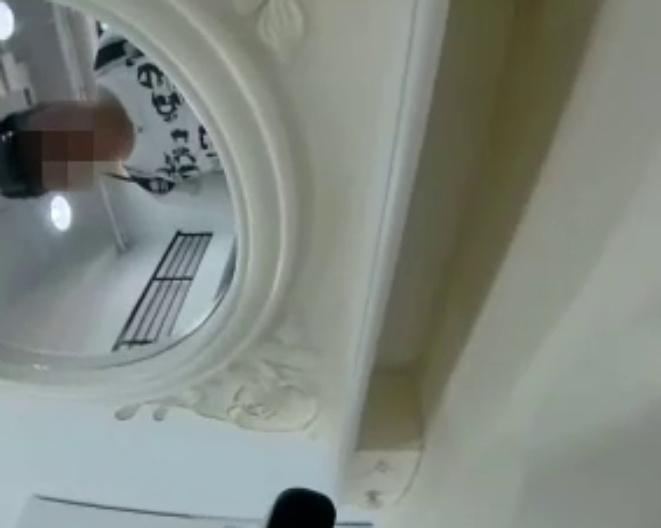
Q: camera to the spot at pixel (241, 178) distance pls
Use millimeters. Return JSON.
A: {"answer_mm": 267}
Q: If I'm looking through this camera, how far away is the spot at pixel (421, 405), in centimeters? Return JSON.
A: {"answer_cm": 36.8}
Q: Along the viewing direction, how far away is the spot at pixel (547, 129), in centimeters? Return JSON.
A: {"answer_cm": 19.8}
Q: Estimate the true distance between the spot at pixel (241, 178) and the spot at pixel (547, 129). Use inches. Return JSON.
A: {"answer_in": 8.0}
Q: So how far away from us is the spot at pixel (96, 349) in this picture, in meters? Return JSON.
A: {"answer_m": 0.445}
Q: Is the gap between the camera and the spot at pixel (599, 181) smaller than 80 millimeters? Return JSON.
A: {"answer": false}
